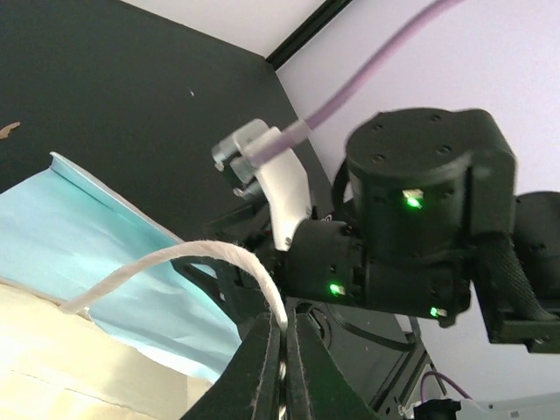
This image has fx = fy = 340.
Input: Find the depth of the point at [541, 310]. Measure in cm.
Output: 16.1 centimeters
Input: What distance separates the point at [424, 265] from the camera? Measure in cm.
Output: 17.9 centimeters
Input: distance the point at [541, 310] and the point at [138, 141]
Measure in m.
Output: 0.423 meters
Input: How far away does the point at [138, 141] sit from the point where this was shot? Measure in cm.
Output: 42.6 centimeters
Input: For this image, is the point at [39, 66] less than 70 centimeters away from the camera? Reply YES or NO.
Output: YES
